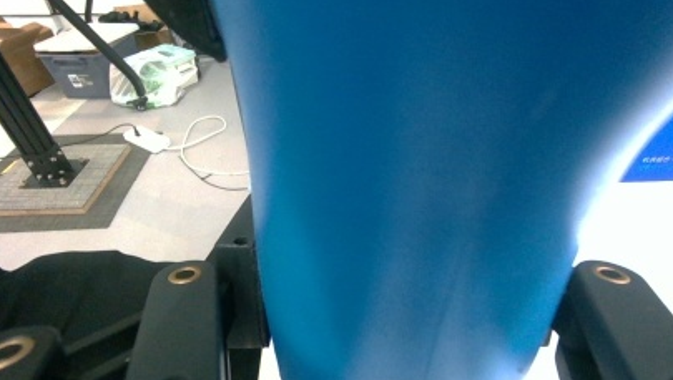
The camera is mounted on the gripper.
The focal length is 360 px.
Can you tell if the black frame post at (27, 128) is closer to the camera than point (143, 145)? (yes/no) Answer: Yes.
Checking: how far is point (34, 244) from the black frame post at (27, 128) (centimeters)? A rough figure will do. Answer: 48 centimeters.
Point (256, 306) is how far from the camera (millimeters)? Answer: 79 millimeters.
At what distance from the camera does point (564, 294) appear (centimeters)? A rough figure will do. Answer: 7 centimeters.
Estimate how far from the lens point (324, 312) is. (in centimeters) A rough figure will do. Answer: 6 centimeters.
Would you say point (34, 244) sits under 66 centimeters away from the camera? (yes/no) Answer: No.
